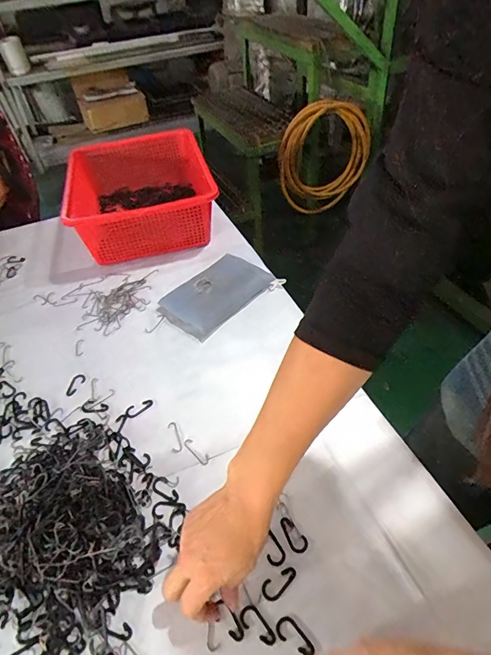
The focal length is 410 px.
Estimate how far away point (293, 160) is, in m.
1.49
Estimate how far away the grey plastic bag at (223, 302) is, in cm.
66.8
